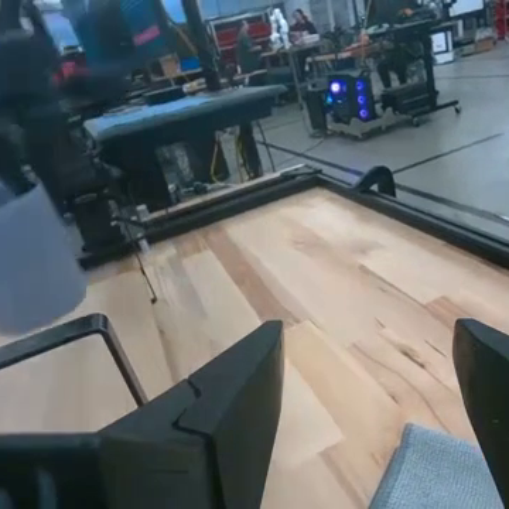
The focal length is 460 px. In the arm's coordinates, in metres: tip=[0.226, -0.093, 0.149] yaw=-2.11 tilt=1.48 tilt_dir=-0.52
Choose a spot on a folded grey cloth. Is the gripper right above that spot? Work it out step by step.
Folded grey cloth: at (439, 474)
Where the gripper would land: below the image
Error right in the image ~ 0.027 m
Error up in the image ~ 0.082 m
Image right, in the arm's axes = (cos(yaw), sin(yaw)) = (cos(-2.11), sin(-2.11)) = (-0.513, -0.858)
Image up, in the arm's axes = (-sin(yaw), cos(yaw)) = (0.858, -0.513)
Move = error right * image right + error up * image up = 0.027 * (-0.513, -0.858) + 0.082 * (0.858, -0.513) = (0.057, -0.065) m
New position = tip + move = (0.226, -0.093) + (0.057, -0.065) = (0.283, -0.158) m
Distance to move = sqrt(0.057**2 + (-0.065)**2) = 0.086 m
Lined up (within 0.02 m)? 0.086 >= 0.02, so no
